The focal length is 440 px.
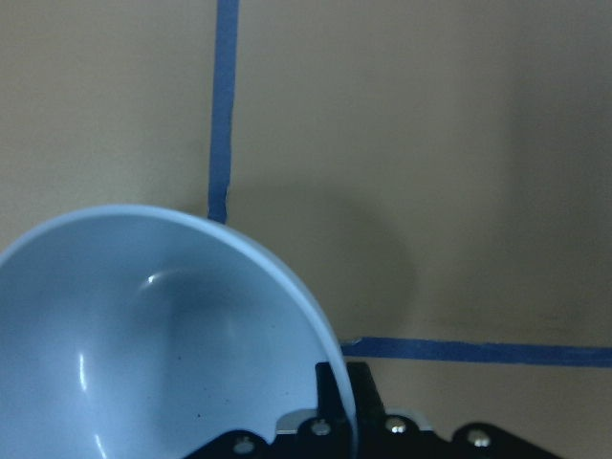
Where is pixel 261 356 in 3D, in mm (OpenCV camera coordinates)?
(-20, 53, 190)

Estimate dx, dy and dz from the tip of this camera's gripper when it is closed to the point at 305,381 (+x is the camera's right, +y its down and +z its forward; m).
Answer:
(-0.014, 0.004, 0.020)

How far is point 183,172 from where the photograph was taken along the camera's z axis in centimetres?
20.6

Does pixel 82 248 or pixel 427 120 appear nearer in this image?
pixel 82 248

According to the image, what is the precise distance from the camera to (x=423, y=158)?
20.5 centimetres

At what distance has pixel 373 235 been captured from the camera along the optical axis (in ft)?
0.68

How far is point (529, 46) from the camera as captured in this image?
0.20 metres

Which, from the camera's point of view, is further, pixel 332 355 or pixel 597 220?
pixel 597 220

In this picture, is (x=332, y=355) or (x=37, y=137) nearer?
(x=332, y=355)

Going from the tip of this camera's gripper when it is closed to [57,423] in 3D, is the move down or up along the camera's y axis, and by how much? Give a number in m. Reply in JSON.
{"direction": "down", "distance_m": 0.019}

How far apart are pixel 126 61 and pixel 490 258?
19.1 centimetres

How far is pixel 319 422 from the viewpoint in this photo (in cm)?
11.5

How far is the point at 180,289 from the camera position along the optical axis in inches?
7.48

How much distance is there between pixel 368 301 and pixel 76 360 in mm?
128

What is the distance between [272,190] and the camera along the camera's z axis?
206mm

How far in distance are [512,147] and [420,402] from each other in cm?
12.7

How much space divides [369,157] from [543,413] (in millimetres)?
148

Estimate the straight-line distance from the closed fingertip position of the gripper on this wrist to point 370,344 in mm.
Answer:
53

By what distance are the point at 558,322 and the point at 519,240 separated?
44mm

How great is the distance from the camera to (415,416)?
120 millimetres

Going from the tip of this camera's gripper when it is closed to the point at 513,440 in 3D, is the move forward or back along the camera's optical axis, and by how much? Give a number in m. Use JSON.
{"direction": "back", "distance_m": 0.055}

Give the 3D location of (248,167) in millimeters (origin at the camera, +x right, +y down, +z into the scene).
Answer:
(-28, -29, 206)

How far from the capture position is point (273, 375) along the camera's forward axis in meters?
0.19

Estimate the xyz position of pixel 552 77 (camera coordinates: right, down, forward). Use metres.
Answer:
(0.112, -0.071, 0.203)
